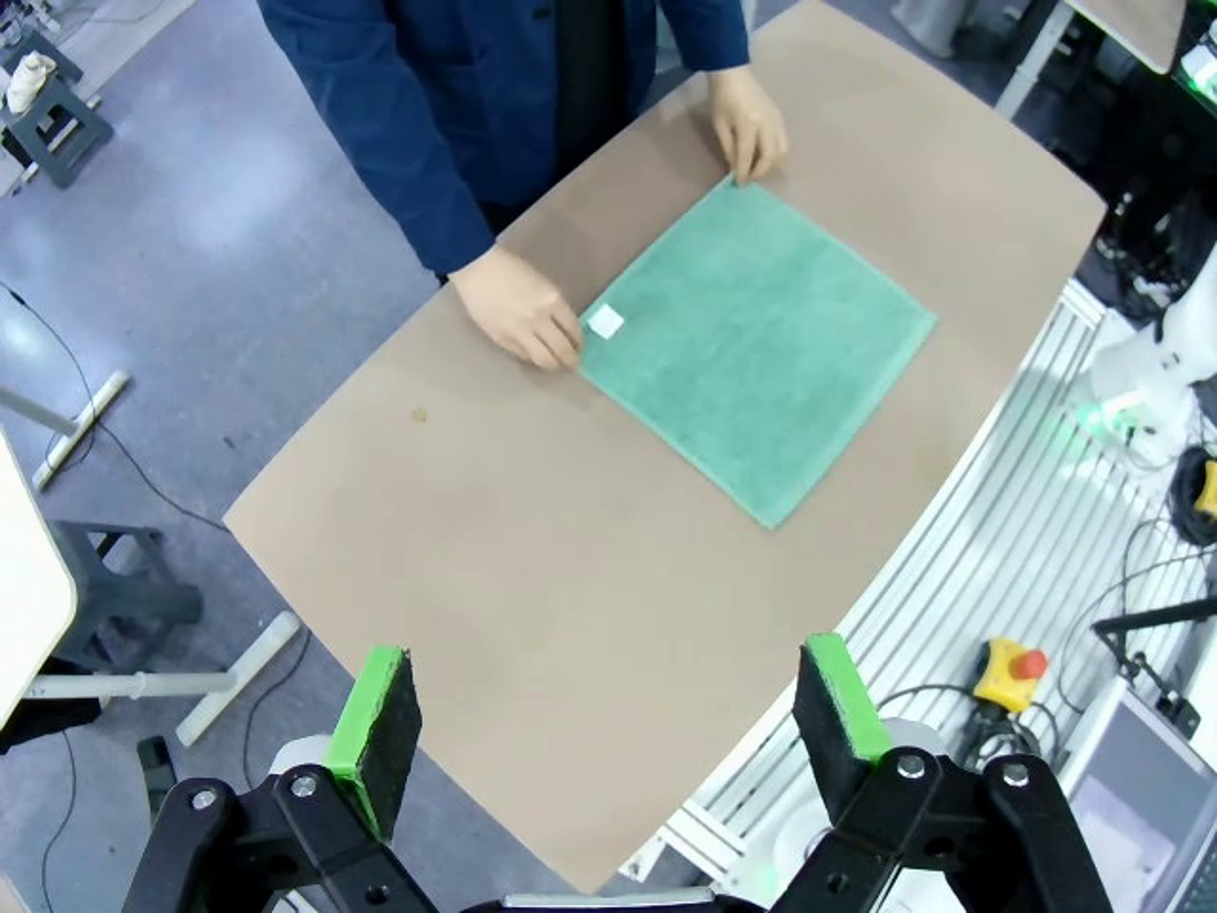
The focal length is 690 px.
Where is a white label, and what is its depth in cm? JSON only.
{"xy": [605, 322], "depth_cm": 78.1}
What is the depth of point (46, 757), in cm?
152.6
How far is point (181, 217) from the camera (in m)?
1.936
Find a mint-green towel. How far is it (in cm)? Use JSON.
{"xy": [763, 341], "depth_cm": 77.2}
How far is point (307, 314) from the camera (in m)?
1.806
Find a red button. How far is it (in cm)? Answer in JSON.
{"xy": [1029, 664], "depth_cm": 70.5}
